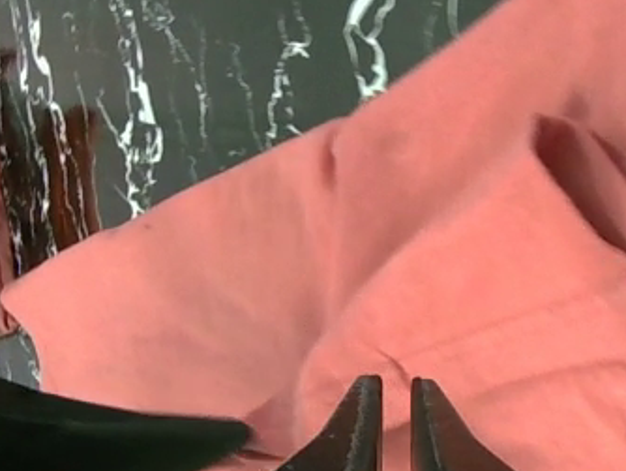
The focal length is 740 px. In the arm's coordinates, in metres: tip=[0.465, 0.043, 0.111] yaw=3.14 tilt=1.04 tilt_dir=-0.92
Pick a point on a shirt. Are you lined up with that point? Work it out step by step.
Shirt: at (583, 269)
Where the gripper would land if it went straight down: (603, 340)
Offset right in the image ≈ -0.003 m
Offset up in the image ≈ 0.020 m
Image right, in the arm's axes = (cos(yaw), sin(yaw)) = (cos(3.14), sin(3.14)) = (-1.000, 0.002)
Image up, in the arm's axes = (-sin(yaw), cos(yaw)) = (-0.002, -1.000)
Move = offset right × image right + offset up × image up = -0.003 × (-1.000, 0.002) + 0.020 × (-0.002, -1.000) = (0.003, -0.020) m
Goal = tip + move = (0.465, 0.043) + (0.003, -0.020) = (0.468, 0.023) m
Length of the move = √(0.003² + (-0.020)²) = 0.02022 m
Lined up (within 0.02 m)? 0.02022 ≥ 0.02, so no
